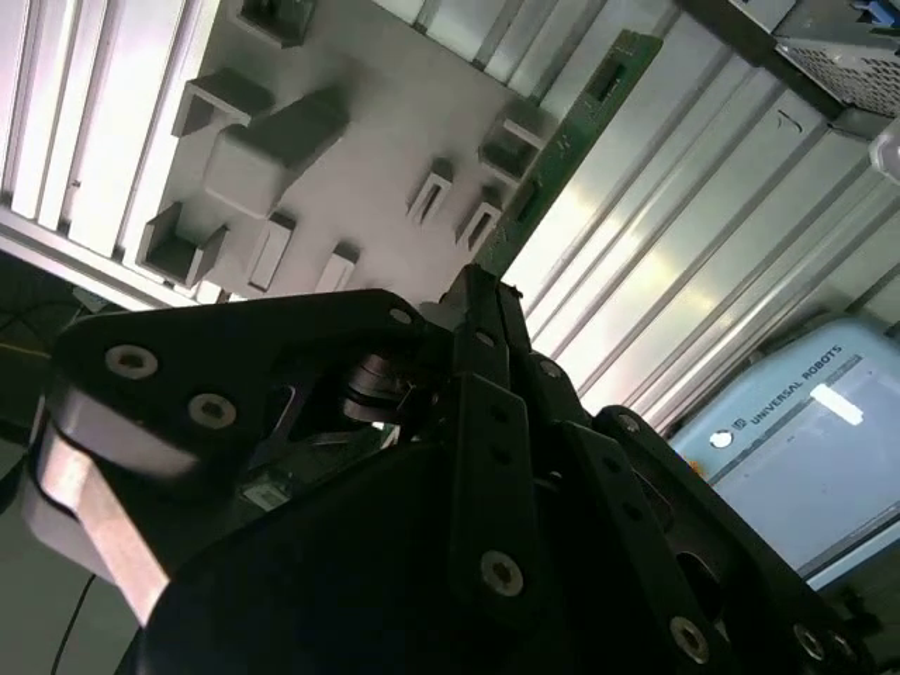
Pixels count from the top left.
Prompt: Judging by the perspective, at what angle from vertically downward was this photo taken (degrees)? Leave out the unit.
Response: 32

